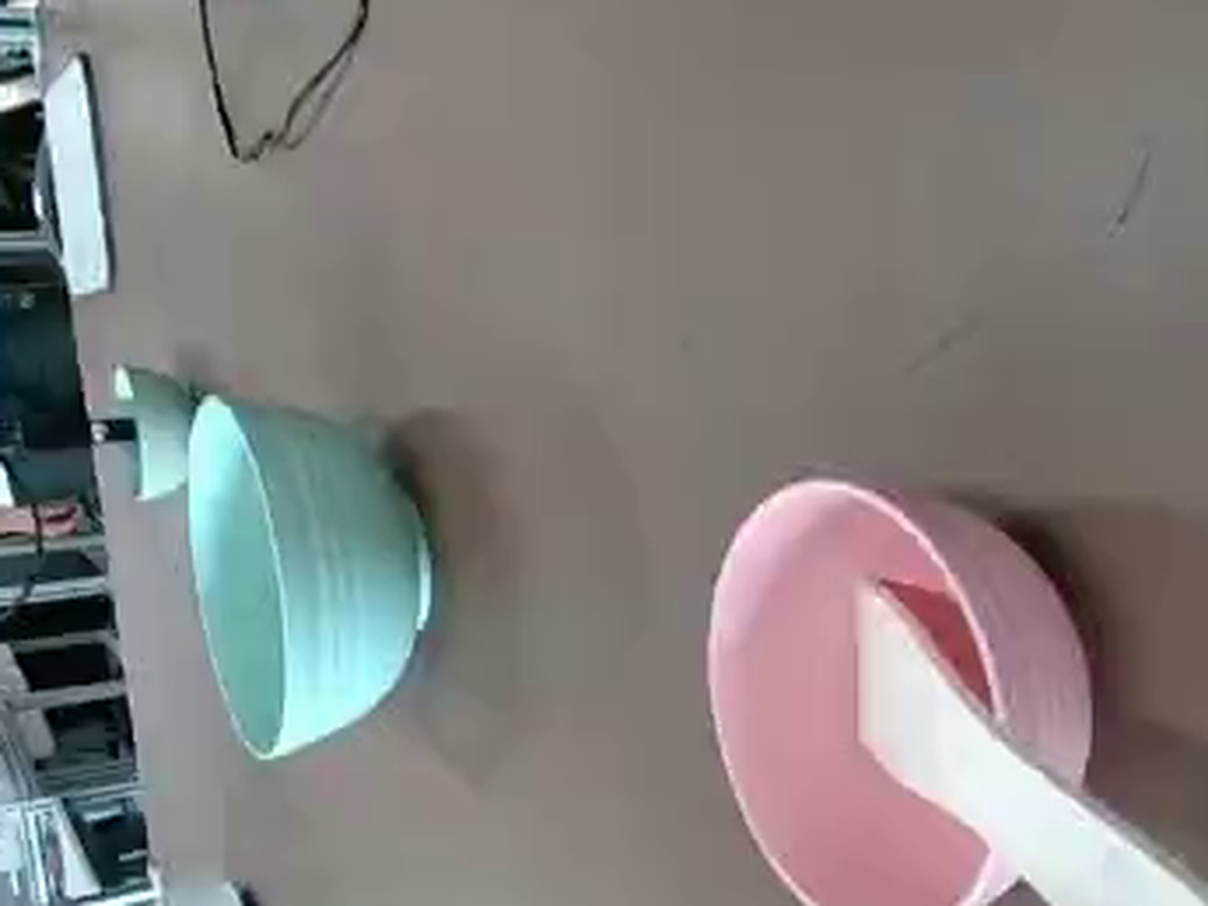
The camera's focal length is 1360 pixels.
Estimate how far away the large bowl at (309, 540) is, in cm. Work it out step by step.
Real size ~ 16.8 cm
Opposite edges: (309, 418), (309, 743)
Size in the image = 743 - 418 = 325 px
Distance from the camera = focal length * real size / size in the image = 1360 * 16.8 / 325 = 70.3 cm
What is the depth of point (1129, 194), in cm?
31.3
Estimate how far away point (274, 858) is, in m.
1.22
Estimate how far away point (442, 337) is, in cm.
68.5
